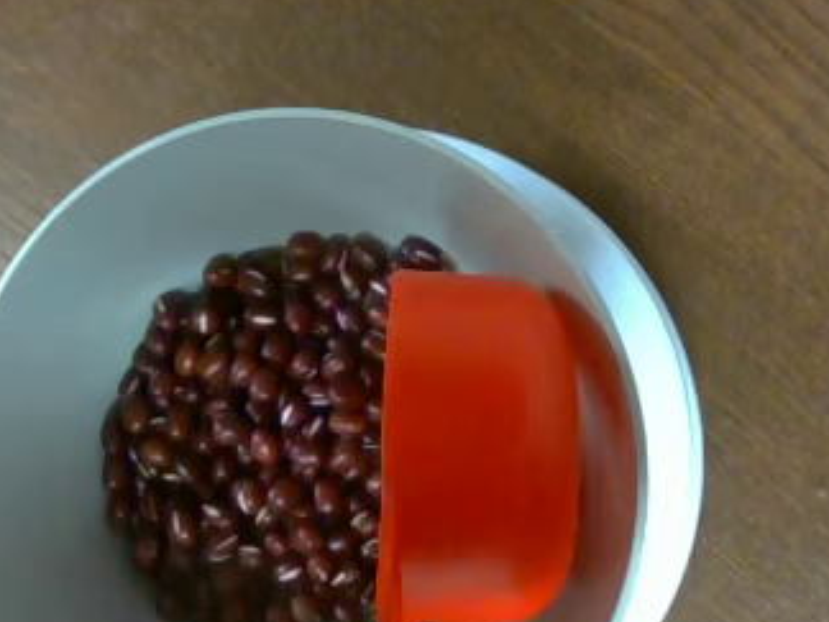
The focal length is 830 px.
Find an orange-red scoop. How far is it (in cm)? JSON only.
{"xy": [484, 464], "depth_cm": 12.2}
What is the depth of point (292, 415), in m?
0.17
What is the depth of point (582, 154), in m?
0.21
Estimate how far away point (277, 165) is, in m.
0.15
